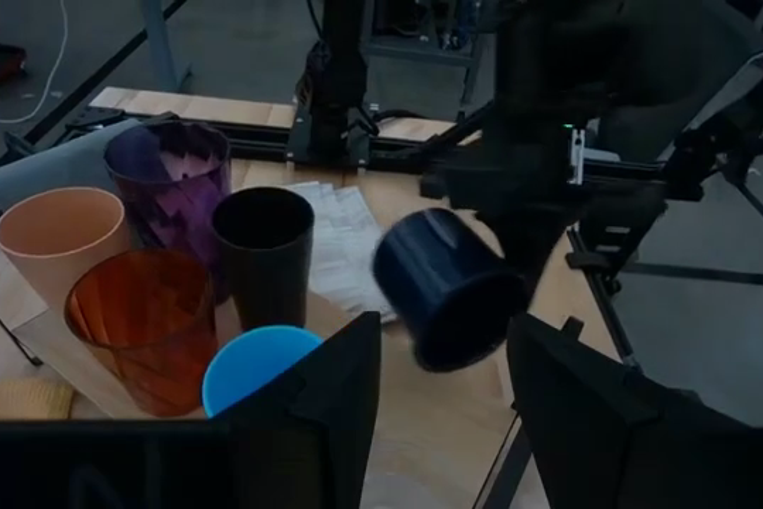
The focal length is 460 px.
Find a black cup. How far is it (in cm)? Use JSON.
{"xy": [262, 221], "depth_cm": 38.2}
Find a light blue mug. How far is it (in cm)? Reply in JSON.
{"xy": [269, 348], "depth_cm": 33.0}
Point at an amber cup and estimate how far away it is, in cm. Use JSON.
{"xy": [140, 303], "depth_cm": 35.2}
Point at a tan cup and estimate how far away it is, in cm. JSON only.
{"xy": [61, 231], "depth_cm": 34.8}
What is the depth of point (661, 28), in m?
0.237
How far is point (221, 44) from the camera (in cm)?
315.5
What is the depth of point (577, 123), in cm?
30.9
